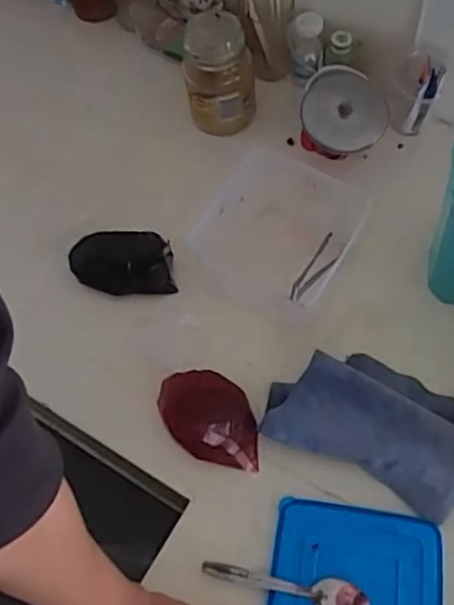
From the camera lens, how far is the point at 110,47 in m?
0.881

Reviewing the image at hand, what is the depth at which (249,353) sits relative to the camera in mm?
656

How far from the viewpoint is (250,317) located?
67.1 cm

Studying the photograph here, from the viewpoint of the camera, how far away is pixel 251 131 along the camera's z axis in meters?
0.793

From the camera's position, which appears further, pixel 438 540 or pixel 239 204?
pixel 239 204

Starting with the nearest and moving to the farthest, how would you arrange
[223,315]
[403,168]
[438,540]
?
[438,540]
[223,315]
[403,168]

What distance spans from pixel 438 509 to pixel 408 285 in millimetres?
226

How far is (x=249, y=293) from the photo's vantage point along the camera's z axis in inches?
26.73

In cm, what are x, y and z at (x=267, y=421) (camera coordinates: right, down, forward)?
(3.7, 10.5, 58.8)

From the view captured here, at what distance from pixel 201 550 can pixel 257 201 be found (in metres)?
0.342

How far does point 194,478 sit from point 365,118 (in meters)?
0.409

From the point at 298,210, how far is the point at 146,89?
11.86 inches

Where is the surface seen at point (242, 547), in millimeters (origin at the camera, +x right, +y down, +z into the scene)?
(14, 209, 574)

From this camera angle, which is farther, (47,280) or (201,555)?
(47,280)

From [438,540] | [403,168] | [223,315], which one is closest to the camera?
[438,540]

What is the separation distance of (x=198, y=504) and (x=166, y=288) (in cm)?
21.6

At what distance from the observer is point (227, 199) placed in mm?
675

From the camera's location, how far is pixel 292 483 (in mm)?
596

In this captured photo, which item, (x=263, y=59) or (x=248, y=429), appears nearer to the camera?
(x=248, y=429)

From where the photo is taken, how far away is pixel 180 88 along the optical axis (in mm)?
818

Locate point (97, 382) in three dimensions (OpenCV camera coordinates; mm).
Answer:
(-128, 78, 658)

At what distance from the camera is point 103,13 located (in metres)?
0.865

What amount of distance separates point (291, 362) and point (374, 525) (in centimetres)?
16.7
